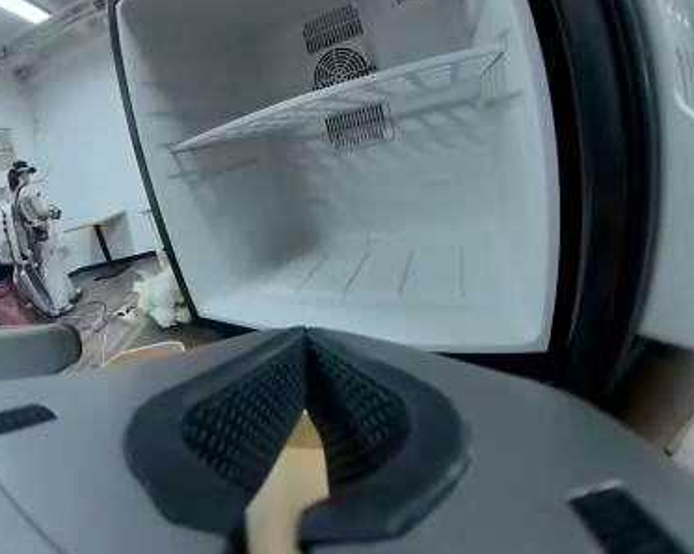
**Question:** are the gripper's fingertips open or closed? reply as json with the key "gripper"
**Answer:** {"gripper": "closed"}

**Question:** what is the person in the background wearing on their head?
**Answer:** a dark cap

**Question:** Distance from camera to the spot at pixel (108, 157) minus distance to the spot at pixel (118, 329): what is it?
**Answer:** 76.6 cm

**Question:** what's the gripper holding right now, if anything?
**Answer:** nothing

